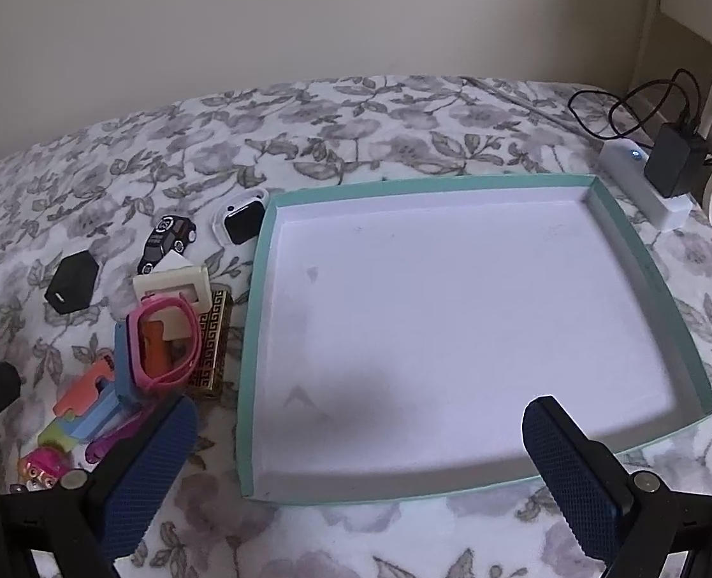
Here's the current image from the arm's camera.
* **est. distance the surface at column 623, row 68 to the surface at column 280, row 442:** 72.6 cm
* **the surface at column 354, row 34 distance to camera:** 48.3 cm
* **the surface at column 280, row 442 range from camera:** 21.6 cm
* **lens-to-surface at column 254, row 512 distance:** 19.2 cm
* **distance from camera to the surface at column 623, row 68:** 47.0 cm
